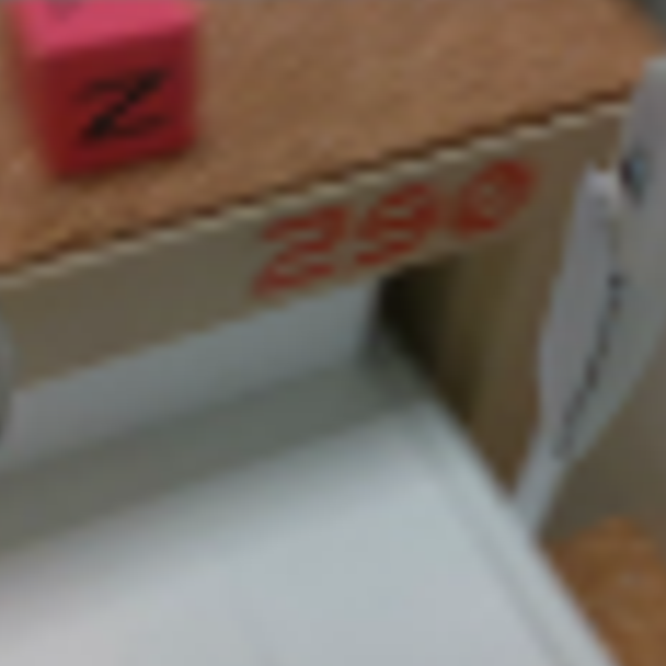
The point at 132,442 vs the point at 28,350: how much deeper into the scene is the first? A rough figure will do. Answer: Estimated 11cm.
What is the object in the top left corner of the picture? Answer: A red block with a black letter on it
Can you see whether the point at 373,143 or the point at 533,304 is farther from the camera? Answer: It's the point at 533,304.
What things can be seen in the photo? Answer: A red lettered block, a brown surface with red markings on its edge, a flat white surface, and a thin white object with dark markings
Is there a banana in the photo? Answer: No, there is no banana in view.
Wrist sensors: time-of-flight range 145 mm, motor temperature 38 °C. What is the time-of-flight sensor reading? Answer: The time-of-flight sensor reads 145 mm.
